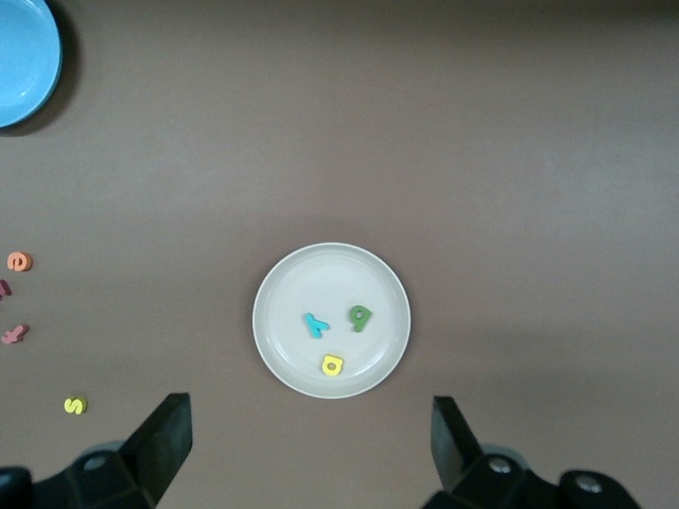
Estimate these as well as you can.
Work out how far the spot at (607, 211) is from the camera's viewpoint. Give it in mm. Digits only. 525
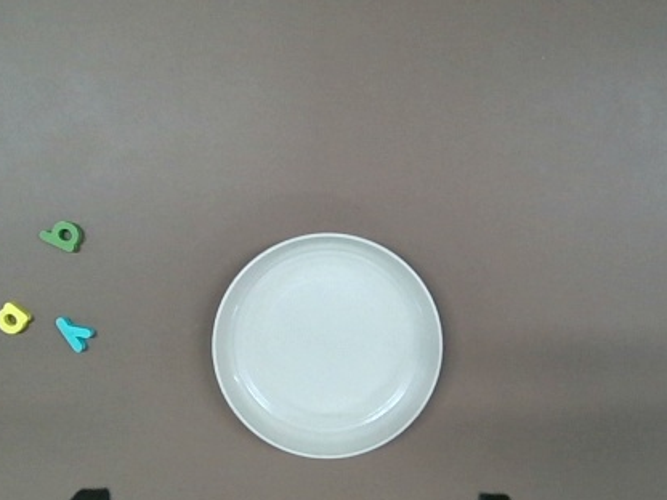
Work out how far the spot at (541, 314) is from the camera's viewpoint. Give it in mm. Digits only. 551
